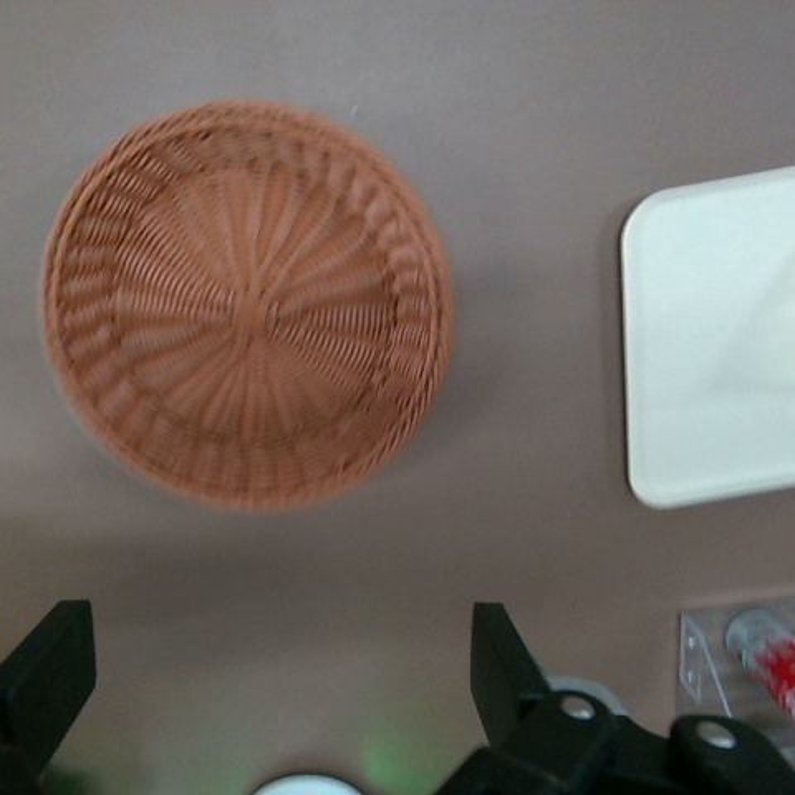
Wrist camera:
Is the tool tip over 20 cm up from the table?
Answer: Yes
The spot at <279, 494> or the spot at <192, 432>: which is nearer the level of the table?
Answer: The spot at <192, 432>
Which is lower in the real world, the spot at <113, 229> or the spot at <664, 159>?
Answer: The spot at <664, 159>
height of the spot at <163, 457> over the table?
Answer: 4.1 cm
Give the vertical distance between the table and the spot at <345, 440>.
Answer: 3.3 cm
